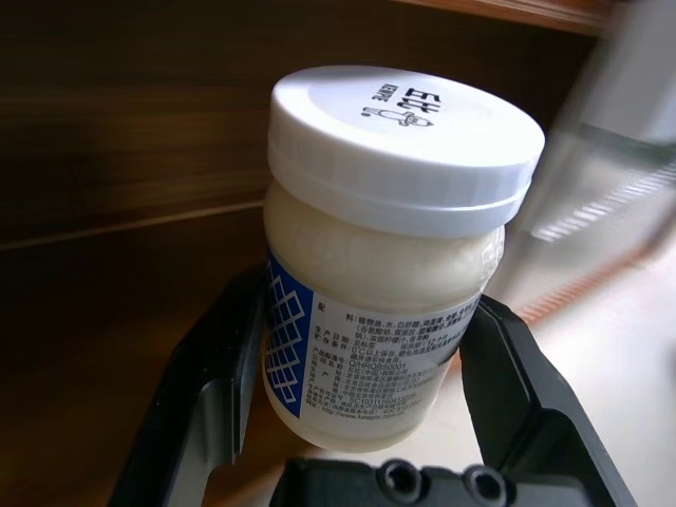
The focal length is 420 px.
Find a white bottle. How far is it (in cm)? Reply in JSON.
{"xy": [402, 169], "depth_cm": 5.9}
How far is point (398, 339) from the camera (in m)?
0.078
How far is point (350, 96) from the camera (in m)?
0.077
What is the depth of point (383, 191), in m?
0.061
